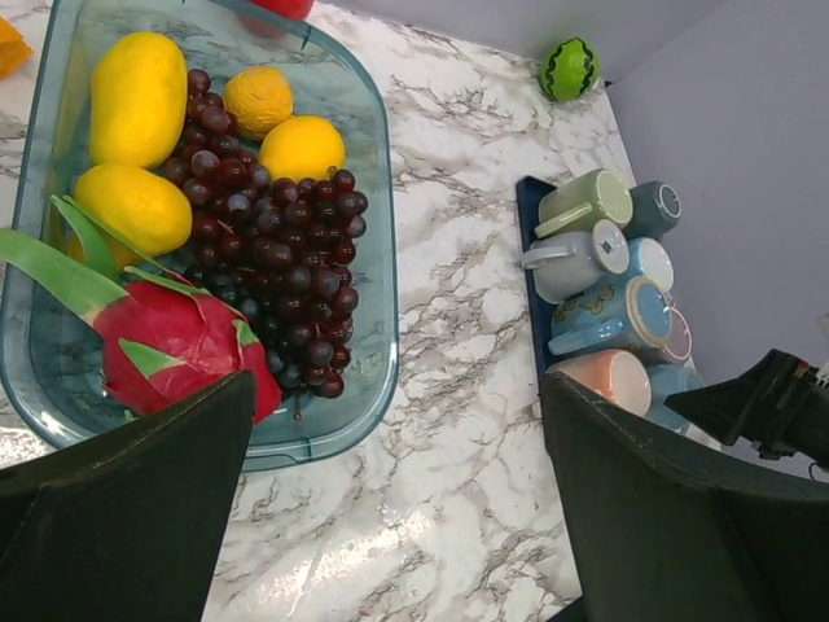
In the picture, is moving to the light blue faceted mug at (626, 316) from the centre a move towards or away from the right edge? towards
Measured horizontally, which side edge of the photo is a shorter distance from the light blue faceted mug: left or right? right
